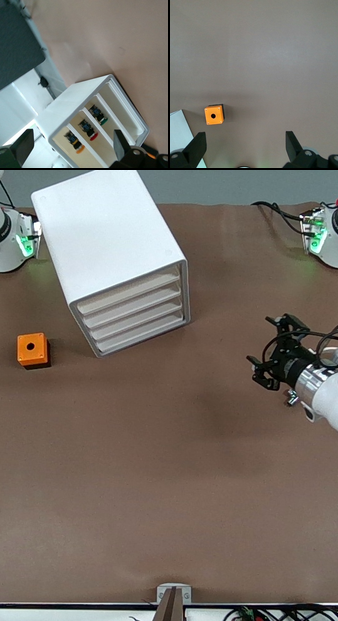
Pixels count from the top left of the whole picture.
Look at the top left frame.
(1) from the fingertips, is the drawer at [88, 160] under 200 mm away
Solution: nope
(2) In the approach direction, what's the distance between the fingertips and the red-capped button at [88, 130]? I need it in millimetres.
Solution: 320
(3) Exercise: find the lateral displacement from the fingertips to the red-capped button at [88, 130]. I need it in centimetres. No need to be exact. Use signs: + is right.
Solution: 3
